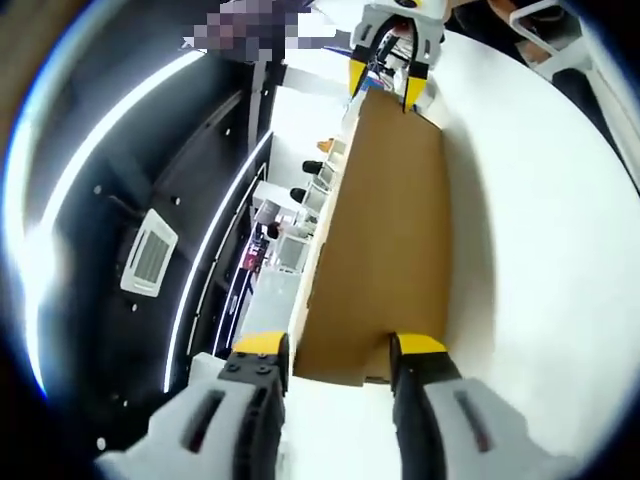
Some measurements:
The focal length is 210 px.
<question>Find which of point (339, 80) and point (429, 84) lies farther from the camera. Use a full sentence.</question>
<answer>Seen from the camera, of point (339, 80) and point (429, 84) the further one is point (339, 80).</answer>
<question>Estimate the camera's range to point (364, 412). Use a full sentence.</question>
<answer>The estimated depth of point (364, 412) from the camera is 0.2 m.</answer>
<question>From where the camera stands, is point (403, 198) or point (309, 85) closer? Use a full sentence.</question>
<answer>Between point (403, 198) and point (309, 85), the one closer to the camera is point (403, 198).</answer>
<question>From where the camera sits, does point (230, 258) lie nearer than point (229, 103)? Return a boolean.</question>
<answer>false</answer>
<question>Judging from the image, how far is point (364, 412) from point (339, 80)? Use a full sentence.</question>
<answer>The 3D distance between point (364, 412) and point (339, 80) comes to 5.1 m.</answer>
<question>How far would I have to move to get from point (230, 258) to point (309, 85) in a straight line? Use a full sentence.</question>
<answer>The distance from point (230, 258) to point (309, 85) is 4.9 m.</answer>
